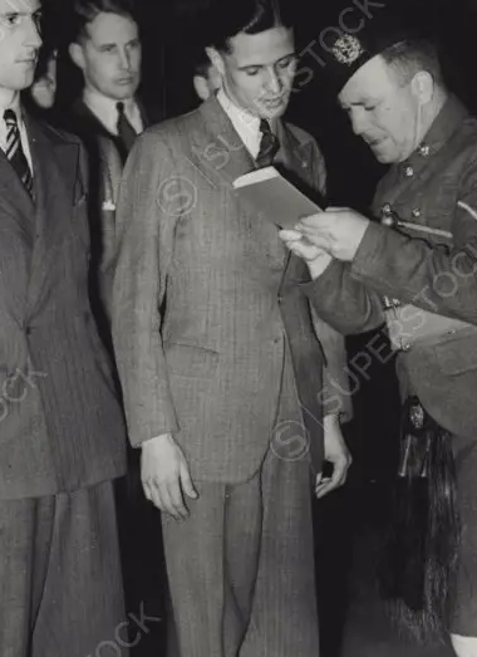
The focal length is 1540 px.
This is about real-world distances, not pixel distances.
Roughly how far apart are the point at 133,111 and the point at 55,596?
1.75 metres

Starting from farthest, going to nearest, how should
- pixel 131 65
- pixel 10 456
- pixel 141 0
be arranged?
pixel 141 0, pixel 131 65, pixel 10 456

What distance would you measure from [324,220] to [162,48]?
12.7 feet

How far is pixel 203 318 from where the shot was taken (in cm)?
343

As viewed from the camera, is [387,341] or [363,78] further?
[387,341]

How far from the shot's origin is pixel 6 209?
3.16 m

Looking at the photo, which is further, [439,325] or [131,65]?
[131,65]

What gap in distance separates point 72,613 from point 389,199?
3.74ft

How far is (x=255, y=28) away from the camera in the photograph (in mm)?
3326

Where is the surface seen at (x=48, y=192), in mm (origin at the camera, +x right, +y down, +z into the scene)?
(-401, -286, 3236)

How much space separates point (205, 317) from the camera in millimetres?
3424

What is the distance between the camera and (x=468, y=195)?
322 cm

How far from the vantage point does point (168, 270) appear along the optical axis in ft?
11.3

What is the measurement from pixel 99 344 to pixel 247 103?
2.10 feet

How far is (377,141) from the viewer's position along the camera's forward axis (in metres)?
3.39

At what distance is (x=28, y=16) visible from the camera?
316 cm

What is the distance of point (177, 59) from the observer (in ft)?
23.9

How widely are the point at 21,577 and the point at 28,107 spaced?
1832mm

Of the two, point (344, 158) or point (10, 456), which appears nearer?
point (10, 456)

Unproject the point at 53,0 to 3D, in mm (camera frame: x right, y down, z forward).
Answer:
(-844, -1492, 6996)

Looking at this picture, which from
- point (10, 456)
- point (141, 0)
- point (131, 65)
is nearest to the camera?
point (10, 456)

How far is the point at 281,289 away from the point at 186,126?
0.43m

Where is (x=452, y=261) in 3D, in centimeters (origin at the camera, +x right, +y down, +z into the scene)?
(43, -13, 311)
